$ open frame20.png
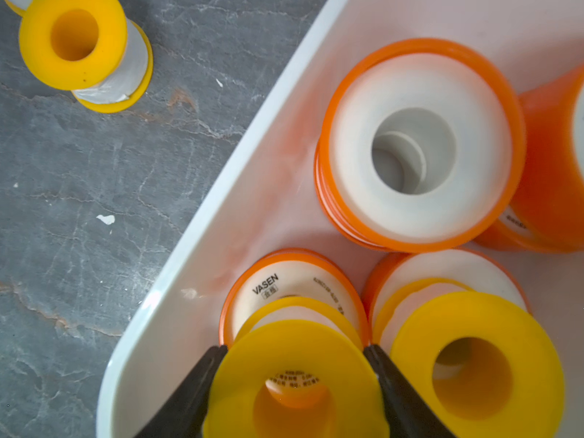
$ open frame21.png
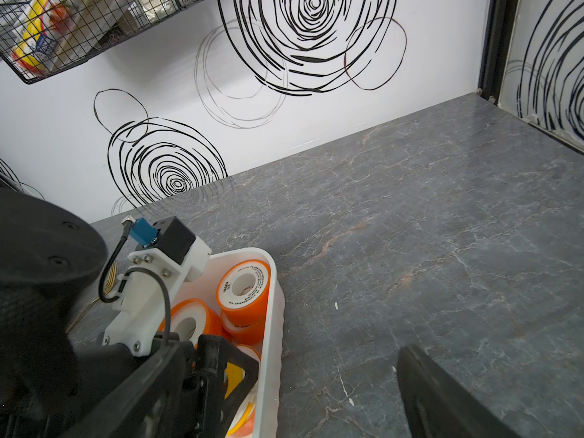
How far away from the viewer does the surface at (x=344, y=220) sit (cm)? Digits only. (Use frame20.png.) 9.4
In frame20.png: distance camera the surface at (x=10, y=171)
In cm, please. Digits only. 15.9
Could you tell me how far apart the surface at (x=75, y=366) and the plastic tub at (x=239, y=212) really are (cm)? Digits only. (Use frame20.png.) 15.3
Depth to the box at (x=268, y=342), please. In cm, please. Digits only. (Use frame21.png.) 21.6
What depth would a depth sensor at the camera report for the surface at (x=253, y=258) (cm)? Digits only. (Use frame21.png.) 31.4
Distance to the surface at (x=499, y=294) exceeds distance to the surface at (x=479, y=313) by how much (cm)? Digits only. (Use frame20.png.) 2.0
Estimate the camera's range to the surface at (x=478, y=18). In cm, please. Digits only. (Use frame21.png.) 46.0
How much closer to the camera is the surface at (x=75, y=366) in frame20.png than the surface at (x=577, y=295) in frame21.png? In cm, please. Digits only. 6.9
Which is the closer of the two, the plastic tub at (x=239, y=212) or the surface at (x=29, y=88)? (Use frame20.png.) plastic tub at (x=239, y=212)
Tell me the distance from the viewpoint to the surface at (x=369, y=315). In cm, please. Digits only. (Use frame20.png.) 11.3
